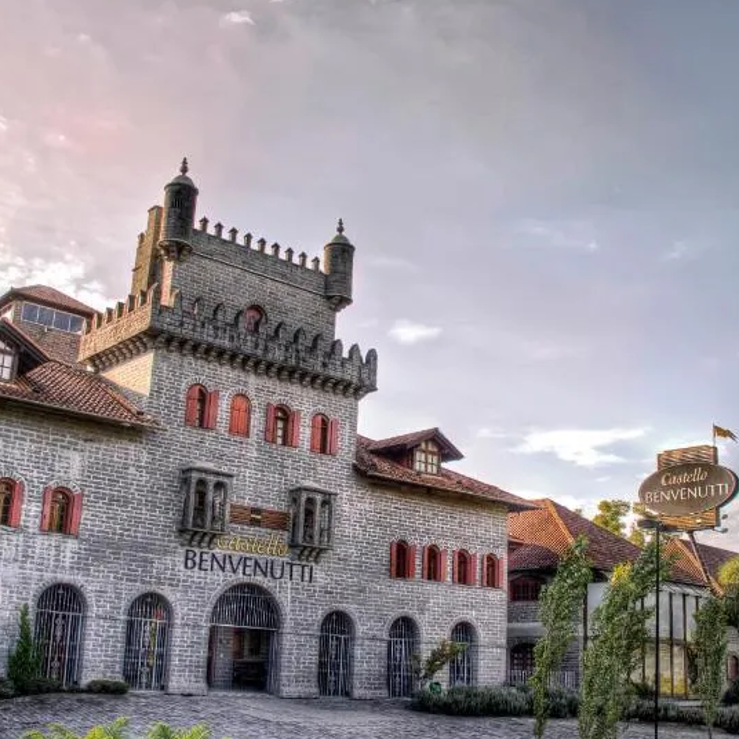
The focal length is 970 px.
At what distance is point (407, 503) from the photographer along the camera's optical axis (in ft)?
121

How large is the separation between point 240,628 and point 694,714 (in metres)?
15.1

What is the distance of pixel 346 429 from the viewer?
3581cm

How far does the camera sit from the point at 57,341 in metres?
42.4

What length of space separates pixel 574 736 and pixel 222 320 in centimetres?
1710

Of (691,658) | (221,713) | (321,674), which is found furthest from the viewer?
(691,658)

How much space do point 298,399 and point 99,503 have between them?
8.23 metres

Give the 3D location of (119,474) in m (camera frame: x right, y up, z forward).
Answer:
(-7.71, -3.25, 30.08)

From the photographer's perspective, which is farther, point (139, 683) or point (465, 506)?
point (465, 506)

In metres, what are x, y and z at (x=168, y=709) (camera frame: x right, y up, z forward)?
(-5.36, -9.08, 25.99)

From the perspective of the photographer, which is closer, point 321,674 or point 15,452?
point 15,452

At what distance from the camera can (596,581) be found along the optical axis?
4119cm

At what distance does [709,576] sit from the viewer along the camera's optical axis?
4694 centimetres

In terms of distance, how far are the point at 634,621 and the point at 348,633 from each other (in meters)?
15.3

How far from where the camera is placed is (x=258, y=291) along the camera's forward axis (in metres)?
35.4

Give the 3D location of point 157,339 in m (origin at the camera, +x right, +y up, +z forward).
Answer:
(-6.84, 0.96, 31.57)

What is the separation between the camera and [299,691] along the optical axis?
32.5 meters

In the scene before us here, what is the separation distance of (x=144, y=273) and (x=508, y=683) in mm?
21827

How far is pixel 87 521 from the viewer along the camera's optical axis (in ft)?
95.6

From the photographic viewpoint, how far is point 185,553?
101 ft

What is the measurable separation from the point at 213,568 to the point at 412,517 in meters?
8.75

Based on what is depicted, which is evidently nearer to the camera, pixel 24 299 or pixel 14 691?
pixel 14 691

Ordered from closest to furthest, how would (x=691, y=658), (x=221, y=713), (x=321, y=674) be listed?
1. (x=221, y=713)
2. (x=321, y=674)
3. (x=691, y=658)
